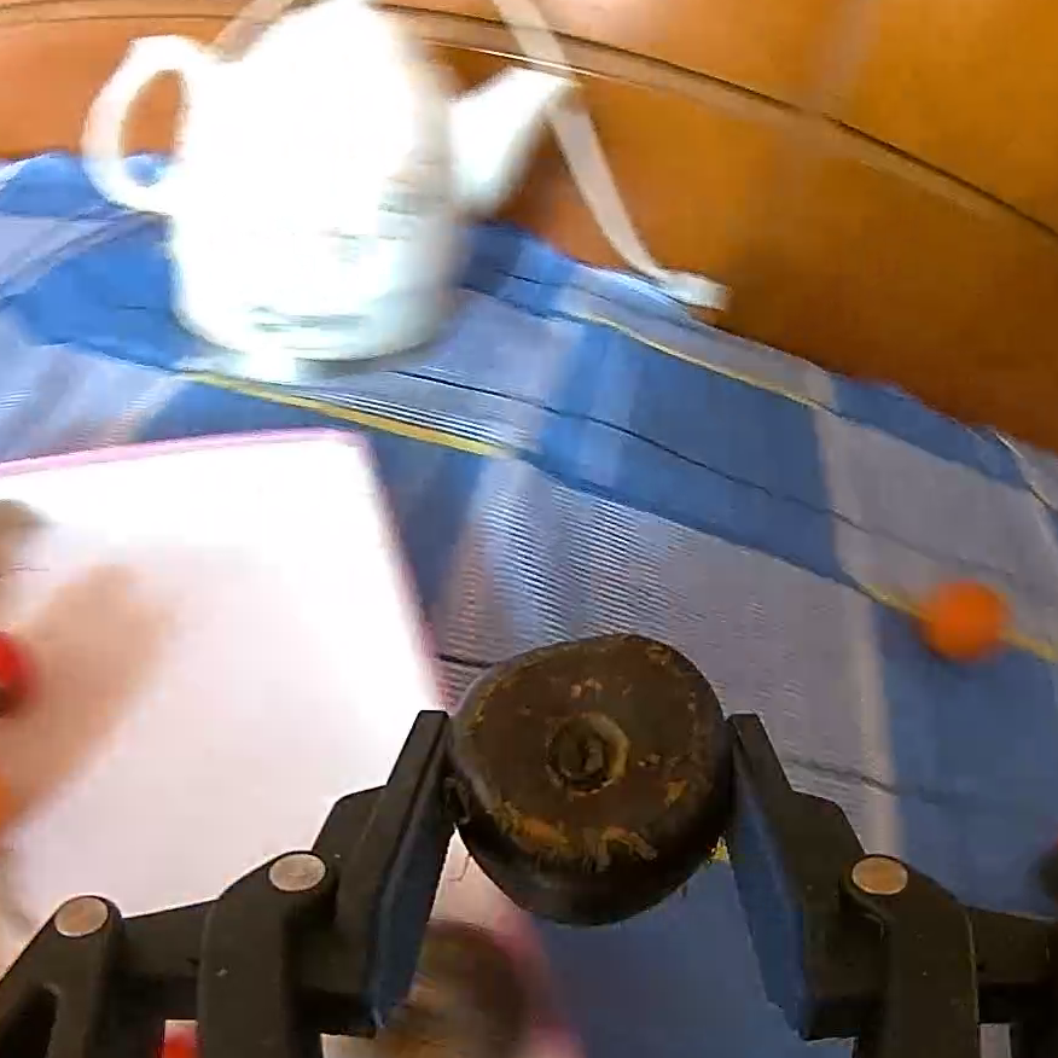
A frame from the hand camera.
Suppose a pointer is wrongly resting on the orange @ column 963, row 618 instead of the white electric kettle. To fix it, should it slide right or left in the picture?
Left.
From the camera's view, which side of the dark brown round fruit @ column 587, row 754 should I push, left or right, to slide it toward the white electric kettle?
Right.
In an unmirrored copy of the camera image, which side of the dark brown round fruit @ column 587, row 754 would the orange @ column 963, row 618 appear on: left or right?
Right.
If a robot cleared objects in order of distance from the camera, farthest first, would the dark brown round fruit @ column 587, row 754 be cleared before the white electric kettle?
No.
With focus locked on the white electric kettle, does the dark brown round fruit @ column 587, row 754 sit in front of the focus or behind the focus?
In front of the focus.
